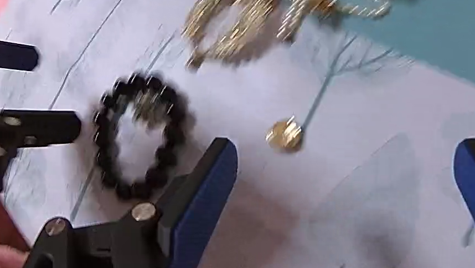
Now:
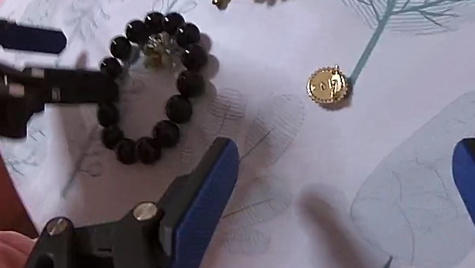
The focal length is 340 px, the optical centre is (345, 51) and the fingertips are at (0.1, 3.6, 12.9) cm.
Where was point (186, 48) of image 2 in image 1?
[168, 105]
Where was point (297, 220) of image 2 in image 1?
[264, 241]
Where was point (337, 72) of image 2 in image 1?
[292, 122]
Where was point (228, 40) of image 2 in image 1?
[202, 98]
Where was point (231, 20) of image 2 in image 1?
[203, 80]
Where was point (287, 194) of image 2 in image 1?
[256, 220]
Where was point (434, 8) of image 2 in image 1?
[370, 66]
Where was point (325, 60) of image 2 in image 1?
[282, 112]
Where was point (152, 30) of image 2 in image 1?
[137, 87]
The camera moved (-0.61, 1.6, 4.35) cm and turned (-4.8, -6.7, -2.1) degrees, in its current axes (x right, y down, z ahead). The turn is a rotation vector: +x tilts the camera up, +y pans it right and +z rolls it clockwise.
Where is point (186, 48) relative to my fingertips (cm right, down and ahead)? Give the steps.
In image 1: (168, 105)
Lens distortion: too large to triangulate
Estimated depth ≈ 17.8 cm
Right of the camera ≈ -9.0 cm
Down from the camera ≈ -0.1 cm
Offset = (right, down, depth) - fingertips = (-9.0, -0.1, 17.8) - (0.1, 3.6, 12.9) = (-9.1, -3.7, 4.9) cm
Between the fingers? no
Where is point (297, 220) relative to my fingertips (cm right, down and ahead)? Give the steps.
In image 1: (264, 241)
Lens distortion: too large to triangulate
Estimated depth ≈ 14.1 cm
Right of the camera ≈ -2.2 cm
Down from the camera ≈ 7.8 cm
Offset = (right, down, depth) - fingertips = (-2.2, 7.8, 14.1) - (0.1, 3.6, 12.9) = (-2.3, 4.2, 1.2) cm
Between the fingers? no
